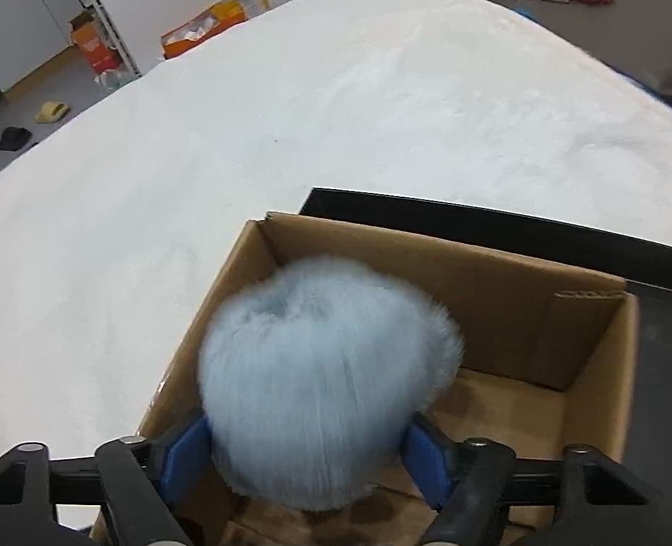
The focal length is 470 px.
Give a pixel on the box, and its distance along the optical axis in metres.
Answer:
(544,324), 0.174 metres

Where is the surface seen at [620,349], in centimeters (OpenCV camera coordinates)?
(10.0, 2.5, 14.1)

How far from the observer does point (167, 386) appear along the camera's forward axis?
0.159m

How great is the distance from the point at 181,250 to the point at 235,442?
0.258m

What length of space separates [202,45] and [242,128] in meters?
0.267

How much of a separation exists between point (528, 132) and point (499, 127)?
2.4cm

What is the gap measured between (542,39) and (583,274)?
377 millimetres

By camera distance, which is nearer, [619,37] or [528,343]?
[528,343]

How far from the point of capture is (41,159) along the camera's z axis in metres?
0.535

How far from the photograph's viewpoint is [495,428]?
21.2 centimetres

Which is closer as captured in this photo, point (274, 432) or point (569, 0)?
point (274, 432)

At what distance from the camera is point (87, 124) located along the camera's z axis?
0.550m

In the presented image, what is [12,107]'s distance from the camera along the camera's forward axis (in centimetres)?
205.0

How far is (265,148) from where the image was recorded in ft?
1.327

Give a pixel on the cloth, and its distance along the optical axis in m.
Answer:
[292, 111], 0.430 m

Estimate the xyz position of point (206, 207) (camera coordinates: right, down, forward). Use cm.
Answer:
(-10.6, -5.5, 37.4)

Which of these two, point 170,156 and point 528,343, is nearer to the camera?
point 528,343

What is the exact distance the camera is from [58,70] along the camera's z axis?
2.093 meters

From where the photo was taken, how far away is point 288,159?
0.386 meters

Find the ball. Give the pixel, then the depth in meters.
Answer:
(325, 382), 0.119 meters
